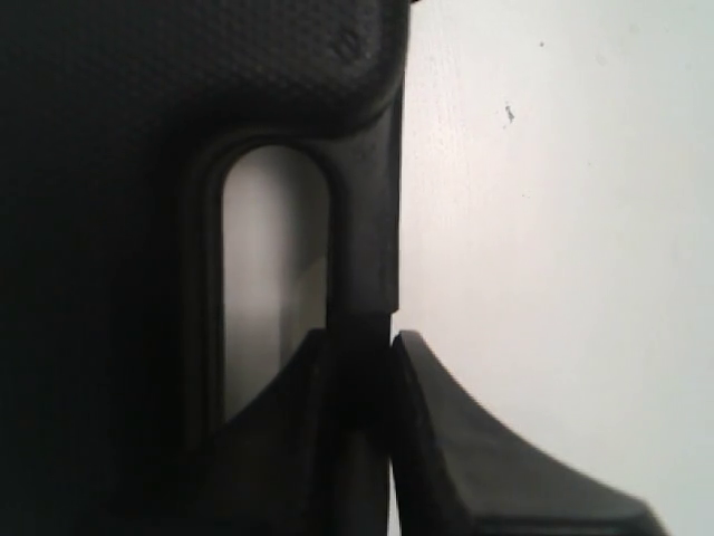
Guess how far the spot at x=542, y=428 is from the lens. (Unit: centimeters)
Close to 16.3 centimeters.
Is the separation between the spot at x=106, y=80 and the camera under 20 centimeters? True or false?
True.
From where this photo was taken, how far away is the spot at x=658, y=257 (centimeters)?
Approximately 15.8 centimeters.
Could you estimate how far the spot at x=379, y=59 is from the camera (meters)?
I'd estimate 0.100 meters.
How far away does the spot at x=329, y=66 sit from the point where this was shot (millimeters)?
It's 98 millimeters away.
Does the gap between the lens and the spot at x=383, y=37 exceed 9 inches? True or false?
False.
